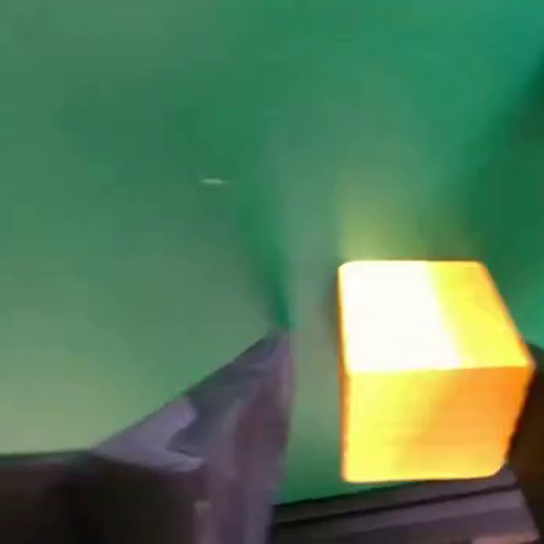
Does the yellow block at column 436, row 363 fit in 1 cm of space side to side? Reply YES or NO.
NO
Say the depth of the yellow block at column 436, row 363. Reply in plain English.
The depth is 8.2 cm.
